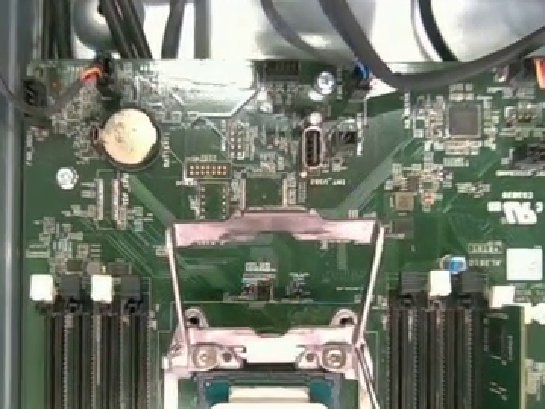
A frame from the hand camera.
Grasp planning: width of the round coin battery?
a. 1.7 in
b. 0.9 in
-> b. 0.9 in
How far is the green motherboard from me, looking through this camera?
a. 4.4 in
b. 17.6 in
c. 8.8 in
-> c. 8.8 in
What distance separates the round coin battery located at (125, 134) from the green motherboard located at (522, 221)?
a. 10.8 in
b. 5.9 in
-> b. 5.9 in
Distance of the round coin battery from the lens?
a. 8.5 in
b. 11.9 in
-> a. 8.5 in
